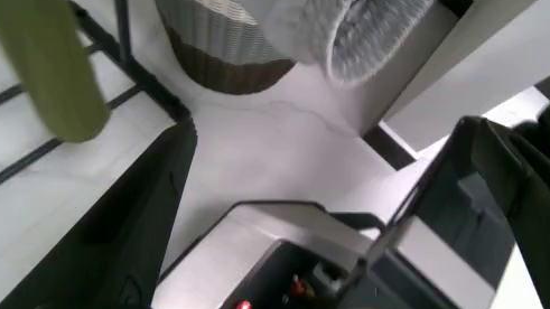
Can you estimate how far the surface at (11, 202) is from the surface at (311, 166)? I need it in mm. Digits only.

645

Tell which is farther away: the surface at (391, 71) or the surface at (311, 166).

surface at (391, 71)

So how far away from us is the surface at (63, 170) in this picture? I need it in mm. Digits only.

784

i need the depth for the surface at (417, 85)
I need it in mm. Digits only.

985

